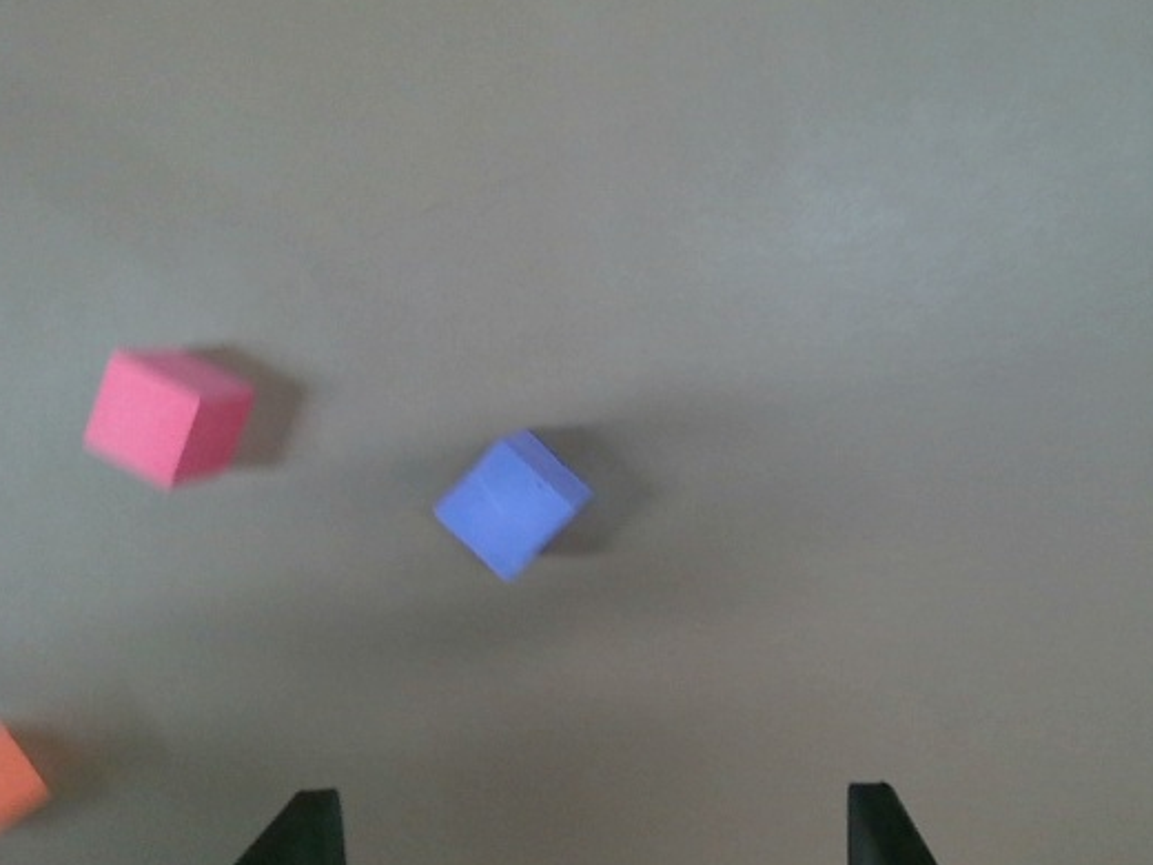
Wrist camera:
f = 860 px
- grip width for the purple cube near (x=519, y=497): 7.4 centimetres
